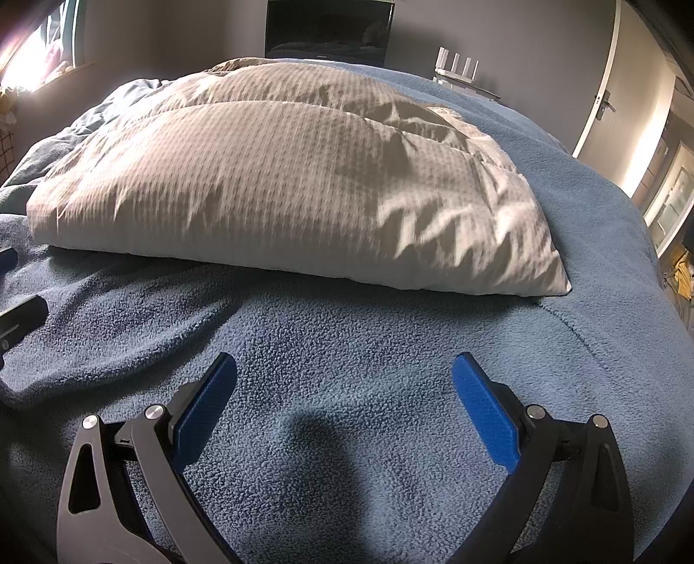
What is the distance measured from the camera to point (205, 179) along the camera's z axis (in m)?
0.14

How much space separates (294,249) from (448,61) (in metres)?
1.72

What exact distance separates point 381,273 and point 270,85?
181mm

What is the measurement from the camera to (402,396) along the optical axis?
122 mm

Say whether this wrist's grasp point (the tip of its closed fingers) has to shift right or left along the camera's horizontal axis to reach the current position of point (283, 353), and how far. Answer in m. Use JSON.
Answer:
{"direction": "left", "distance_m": 0.034}

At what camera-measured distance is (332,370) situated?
13.0cm

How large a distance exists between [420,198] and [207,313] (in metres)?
0.15

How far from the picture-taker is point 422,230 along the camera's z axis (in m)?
0.15

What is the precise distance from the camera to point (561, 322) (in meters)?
0.15

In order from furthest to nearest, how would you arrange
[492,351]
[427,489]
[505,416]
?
[492,351], [427,489], [505,416]

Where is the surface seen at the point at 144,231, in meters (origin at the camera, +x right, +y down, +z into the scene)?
(-0.137, -0.034, 0.139)

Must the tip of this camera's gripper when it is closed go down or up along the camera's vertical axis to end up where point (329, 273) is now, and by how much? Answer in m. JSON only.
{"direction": "up", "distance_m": 0.041}

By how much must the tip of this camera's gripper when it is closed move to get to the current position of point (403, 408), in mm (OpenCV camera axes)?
(26, 26, -11)

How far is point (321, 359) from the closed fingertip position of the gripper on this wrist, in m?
0.01

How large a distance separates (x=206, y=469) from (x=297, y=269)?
0.415 feet

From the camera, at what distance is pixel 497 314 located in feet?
0.55

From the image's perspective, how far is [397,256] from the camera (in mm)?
154

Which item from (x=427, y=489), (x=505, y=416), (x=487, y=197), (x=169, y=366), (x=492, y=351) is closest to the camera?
(x=505, y=416)

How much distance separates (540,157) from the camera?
1.191 feet

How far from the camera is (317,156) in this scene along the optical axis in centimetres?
14.9

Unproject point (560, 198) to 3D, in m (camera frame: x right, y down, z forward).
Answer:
(0.353, -0.137, 0.322)

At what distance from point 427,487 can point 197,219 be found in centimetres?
18.9

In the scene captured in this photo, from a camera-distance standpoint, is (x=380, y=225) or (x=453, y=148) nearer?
(x=380, y=225)

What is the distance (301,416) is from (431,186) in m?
0.16

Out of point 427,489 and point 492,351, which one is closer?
point 427,489

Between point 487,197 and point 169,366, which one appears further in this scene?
point 487,197

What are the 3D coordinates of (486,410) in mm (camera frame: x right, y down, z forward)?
(48, 45, 76)
